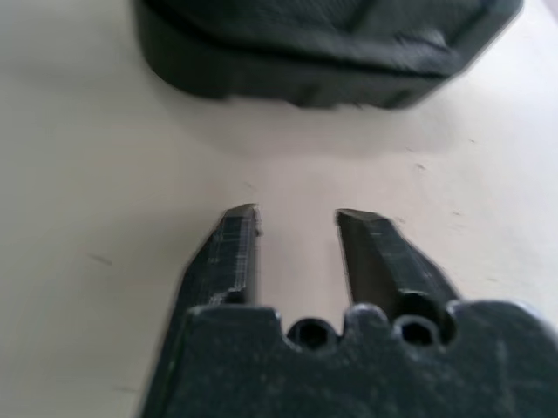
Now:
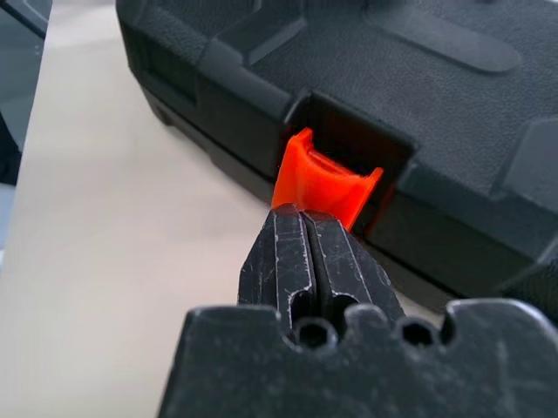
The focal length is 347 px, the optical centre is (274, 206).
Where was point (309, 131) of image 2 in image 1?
out of view
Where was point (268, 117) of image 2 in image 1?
out of view
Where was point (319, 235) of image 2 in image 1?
on the gripper
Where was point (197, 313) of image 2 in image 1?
on the gripper
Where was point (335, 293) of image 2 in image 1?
on the gripper
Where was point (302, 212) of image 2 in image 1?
moved
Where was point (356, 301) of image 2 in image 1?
on the gripper
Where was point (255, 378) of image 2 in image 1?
on the gripper
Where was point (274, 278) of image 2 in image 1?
on the gripper
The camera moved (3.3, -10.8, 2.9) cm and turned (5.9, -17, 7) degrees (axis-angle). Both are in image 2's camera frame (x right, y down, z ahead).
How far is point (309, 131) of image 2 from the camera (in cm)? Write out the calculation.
Same point in image 1: out of view, so can't triangulate
Depth by eye ≈ 11.3 cm
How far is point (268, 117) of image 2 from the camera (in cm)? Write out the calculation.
Same point in image 1: out of view, so can't triangulate
Depth by eye ≈ 11.3 cm
